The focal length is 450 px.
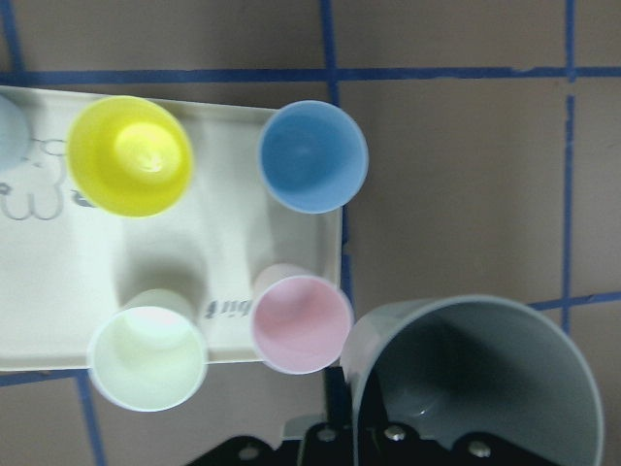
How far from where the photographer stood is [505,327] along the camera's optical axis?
0.169 meters

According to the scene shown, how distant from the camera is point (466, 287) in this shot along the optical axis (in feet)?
1.474

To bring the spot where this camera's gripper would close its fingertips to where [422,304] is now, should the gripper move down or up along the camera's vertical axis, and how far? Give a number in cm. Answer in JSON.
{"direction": "up", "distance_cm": 3.3}

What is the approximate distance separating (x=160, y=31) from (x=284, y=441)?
0.330m

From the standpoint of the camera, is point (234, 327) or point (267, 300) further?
point (234, 327)

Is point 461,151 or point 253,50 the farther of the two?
point 461,151

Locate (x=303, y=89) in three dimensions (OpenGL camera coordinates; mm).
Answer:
(-8, 122, -379)

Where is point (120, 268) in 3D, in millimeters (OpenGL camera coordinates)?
(-157, -27, -368)

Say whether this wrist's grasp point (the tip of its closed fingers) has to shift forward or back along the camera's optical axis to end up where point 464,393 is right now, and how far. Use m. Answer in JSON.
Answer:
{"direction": "forward", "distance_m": 0.043}

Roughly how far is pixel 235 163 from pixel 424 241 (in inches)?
7.54

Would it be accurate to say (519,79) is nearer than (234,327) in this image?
No

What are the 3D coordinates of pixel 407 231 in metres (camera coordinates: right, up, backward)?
(0.088, 0.003, -0.424)

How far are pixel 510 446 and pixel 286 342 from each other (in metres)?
0.269

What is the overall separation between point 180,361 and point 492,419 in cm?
23.2

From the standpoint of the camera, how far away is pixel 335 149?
0.343 metres

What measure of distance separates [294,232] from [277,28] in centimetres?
16.9

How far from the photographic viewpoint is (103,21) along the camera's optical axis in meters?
0.337

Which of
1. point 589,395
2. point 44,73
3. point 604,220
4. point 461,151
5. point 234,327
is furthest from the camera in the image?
point 604,220

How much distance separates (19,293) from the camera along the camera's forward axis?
35.5cm

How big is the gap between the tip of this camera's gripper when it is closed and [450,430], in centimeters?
6.8

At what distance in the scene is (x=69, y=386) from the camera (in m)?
0.377

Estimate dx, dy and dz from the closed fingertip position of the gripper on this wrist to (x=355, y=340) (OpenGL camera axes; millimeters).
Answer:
(4, 16, -18)

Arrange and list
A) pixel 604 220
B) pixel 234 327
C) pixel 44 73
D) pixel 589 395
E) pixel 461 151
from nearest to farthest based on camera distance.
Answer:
1. pixel 589 395
2. pixel 44 73
3. pixel 234 327
4. pixel 461 151
5. pixel 604 220

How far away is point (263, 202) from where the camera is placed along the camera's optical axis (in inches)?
15.10

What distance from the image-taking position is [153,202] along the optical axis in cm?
30.8

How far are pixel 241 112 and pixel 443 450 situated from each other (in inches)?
12.30

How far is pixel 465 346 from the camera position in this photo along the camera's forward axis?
0.667ft
